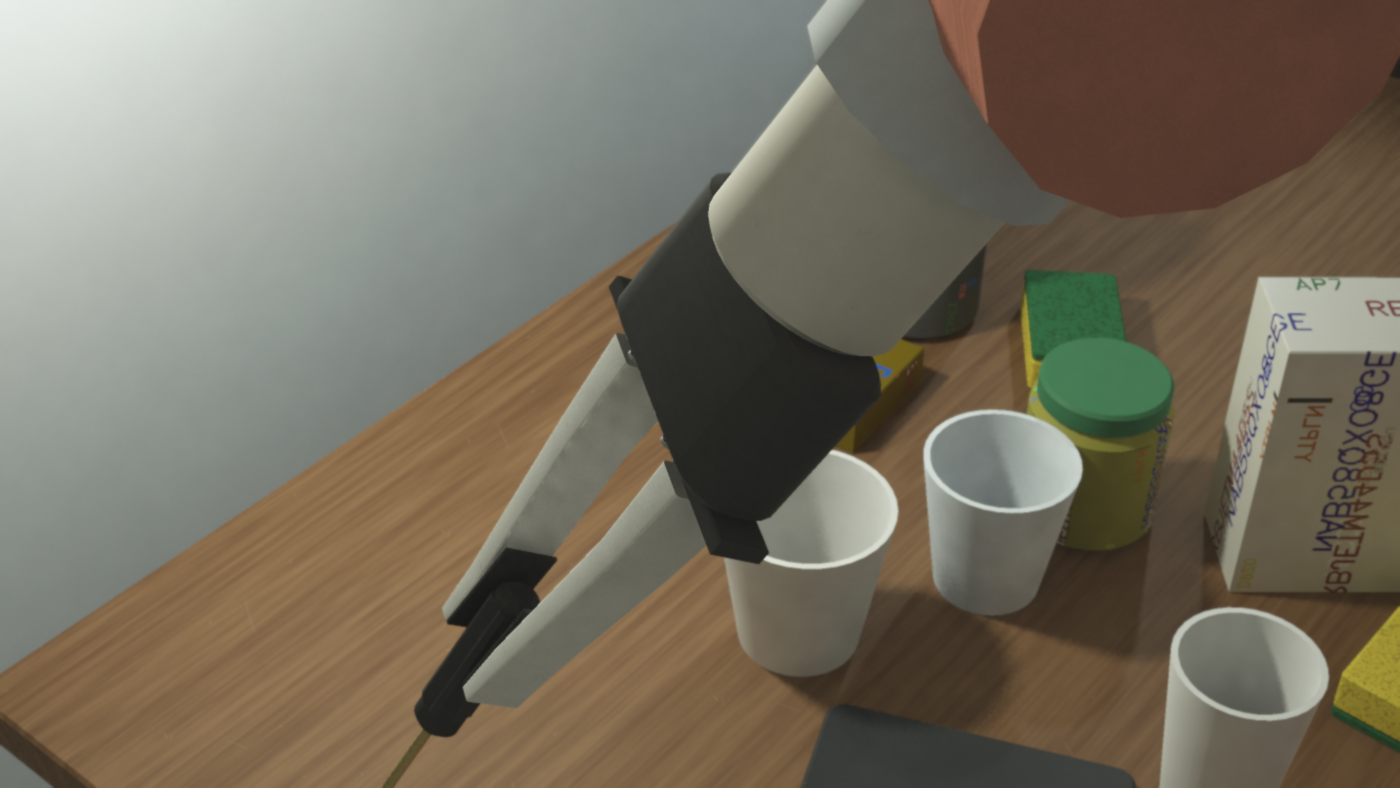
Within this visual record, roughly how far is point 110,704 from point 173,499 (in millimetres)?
291

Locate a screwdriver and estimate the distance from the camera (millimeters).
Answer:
(467, 653), 632 millimeters

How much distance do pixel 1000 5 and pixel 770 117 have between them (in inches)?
48.00

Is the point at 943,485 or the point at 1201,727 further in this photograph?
the point at 943,485

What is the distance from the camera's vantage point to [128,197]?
1127 mm

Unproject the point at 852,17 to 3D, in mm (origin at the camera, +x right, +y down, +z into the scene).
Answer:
(37, -92, 490)

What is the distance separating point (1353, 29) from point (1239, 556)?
0.63 m

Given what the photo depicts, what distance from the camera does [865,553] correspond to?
95.0 cm

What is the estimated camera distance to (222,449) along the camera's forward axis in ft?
4.19

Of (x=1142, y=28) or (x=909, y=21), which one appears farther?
(x=909, y=21)

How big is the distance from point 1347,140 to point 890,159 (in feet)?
3.34

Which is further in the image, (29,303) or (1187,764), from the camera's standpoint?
(29,303)

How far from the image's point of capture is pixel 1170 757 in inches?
35.69

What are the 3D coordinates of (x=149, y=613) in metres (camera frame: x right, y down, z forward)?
(-0.285, 0.114, 1.034)

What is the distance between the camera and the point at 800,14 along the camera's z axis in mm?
1611

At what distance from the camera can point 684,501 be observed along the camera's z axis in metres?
0.56

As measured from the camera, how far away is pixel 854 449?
1141mm

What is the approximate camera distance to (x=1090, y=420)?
102.4 cm
